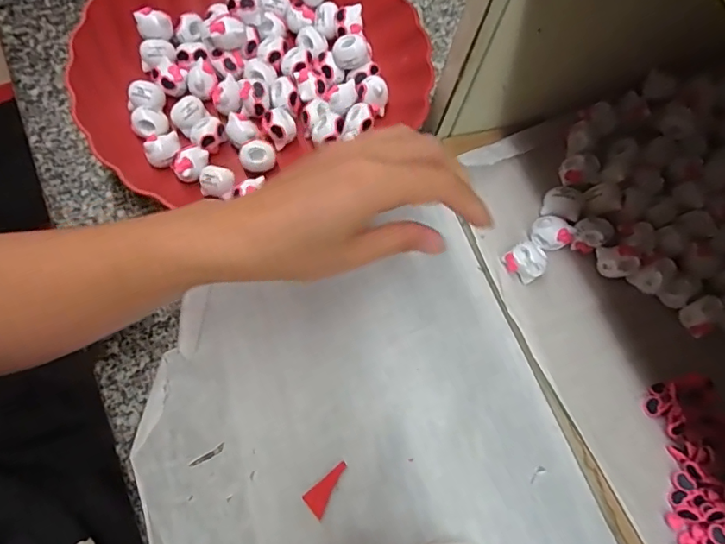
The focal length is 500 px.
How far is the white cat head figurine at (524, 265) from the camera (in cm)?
33.2
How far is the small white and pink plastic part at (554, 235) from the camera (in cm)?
34.0
